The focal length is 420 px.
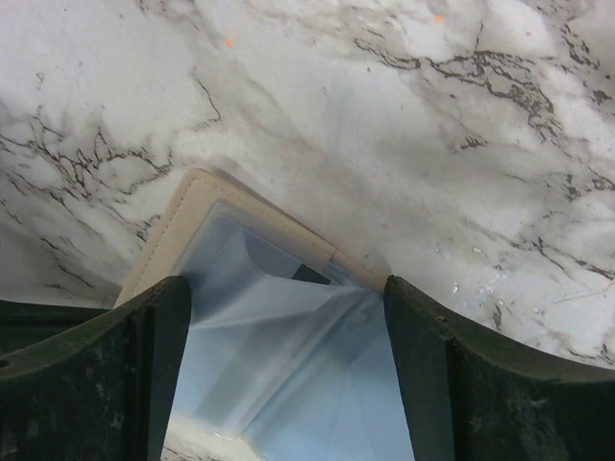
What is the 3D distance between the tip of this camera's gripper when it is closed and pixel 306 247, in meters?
0.01

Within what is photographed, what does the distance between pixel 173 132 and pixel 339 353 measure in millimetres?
103

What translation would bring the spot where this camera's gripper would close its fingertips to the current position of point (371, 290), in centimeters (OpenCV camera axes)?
(3.1, 0.2, 0.4)

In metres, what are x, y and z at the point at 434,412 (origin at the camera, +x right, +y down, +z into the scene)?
(0.029, 0.042, 0.096)

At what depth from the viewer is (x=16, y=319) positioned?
5.29 inches

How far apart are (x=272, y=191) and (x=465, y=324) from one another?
8.0 centimetres

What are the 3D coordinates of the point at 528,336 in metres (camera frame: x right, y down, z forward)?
(0.080, 0.038, 0.151)

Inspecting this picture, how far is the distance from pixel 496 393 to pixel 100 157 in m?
0.15

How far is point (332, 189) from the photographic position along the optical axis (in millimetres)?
144

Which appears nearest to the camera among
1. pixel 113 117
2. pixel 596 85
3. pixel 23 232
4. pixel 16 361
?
pixel 16 361

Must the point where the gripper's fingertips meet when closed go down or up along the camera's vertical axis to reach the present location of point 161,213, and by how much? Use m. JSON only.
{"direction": "up", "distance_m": 0.026}

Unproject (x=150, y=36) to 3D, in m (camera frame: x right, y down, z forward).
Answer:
(-0.052, -0.064, 0.136)

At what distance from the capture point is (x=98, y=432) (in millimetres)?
82

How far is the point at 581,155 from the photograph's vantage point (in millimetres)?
127

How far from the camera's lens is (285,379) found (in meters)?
0.17

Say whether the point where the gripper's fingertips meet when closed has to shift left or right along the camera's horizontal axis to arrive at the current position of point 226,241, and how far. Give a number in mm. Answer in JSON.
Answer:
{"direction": "left", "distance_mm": 22}

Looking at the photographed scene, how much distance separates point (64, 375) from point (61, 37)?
124mm

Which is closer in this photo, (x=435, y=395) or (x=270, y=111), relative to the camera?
(x=435, y=395)

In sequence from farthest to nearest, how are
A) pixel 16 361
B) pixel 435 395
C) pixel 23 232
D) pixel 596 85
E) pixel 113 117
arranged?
1. pixel 23 232
2. pixel 113 117
3. pixel 596 85
4. pixel 435 395
5. pixel 16 361

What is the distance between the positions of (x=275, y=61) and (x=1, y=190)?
0.13 m

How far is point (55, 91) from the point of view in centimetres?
14.9

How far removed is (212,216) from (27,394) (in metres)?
0.09

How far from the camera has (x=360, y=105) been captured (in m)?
0.13

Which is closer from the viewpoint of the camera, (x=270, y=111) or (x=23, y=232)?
(x=270, y=111)

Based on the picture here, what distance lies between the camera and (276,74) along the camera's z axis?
13.4 cm

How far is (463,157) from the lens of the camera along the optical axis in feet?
0.44
